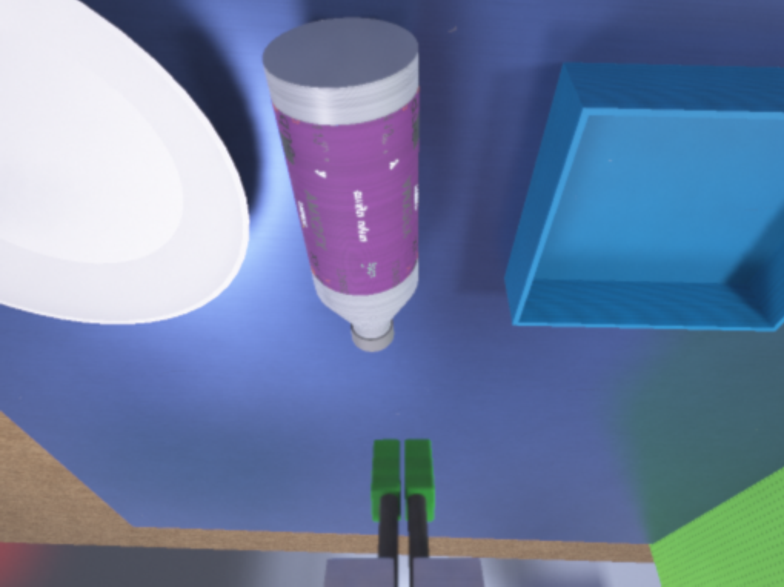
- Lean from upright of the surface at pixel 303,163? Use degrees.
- 55 degrees
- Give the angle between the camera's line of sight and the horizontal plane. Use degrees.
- 40 degrees
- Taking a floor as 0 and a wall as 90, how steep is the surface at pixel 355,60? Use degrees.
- 90 degrees
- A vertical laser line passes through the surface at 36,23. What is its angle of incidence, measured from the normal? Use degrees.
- 24 degrees
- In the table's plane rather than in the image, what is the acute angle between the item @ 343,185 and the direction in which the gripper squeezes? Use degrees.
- 89 degrees
